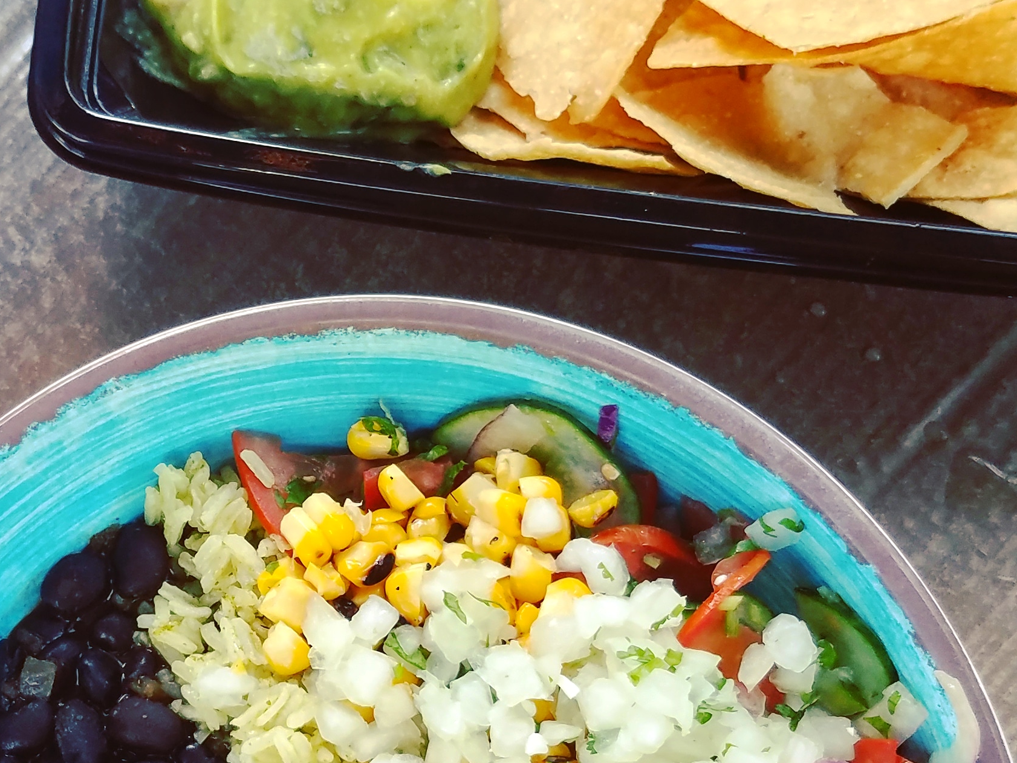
What distance separates the cucumber slice at (543, 447) from the camera?

30.3 centimetres

